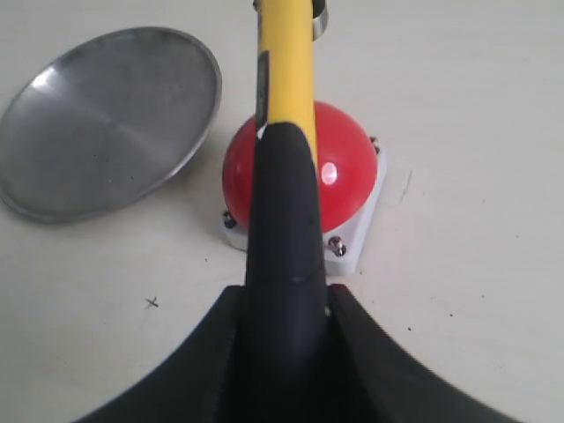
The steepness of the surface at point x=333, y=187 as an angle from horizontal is 46°.
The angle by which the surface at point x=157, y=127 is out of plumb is 86°.
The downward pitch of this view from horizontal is 58°.
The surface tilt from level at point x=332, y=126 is 30°.
